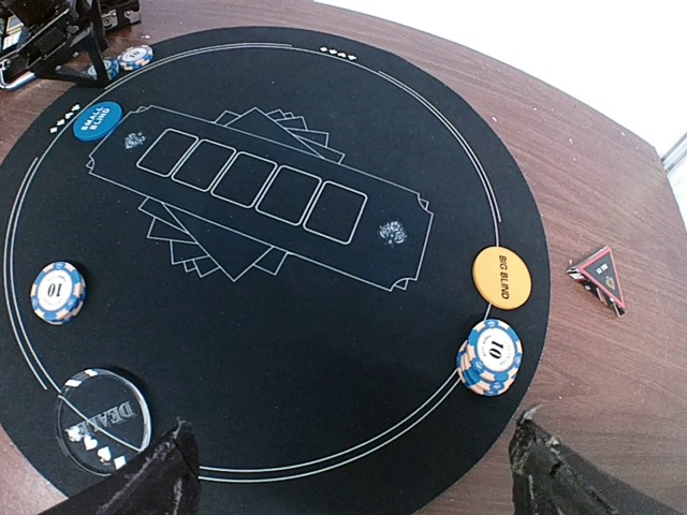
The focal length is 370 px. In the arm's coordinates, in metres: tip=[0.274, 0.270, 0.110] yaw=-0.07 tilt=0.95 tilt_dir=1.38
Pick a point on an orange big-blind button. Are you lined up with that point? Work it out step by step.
Orange big-blind button: at (501, 277)
Going straight down, the gripper lands at: (326, 448)
Error right in the image ≈ 0.124 m
Error up in the image ≈ 0.109 m
Image right, in the arm's axes = (cos(yaw), sin(yaw)) = (cos(-0.07), sin(-0.07)) = (0.998, -0.070)
Image up, in the arm's axes = (-sin(yaw), cos(yaw)) = (0.070, 0.998)
Move = error right · image right + error up · image up = 0.124 · (0.998, -0.070) + 0.109 · (0.070, 0.998) = (0.131, 0.100) m
New position = tip + move = (0.274, 0.270) + (0.131, 0.100) = (0.405, 0.370) m
Distance to move = √(0.131² + 0.100²) = 0.165 m
Lined up (within 0.02 m)? 0.165 ≥ 0.02, so no
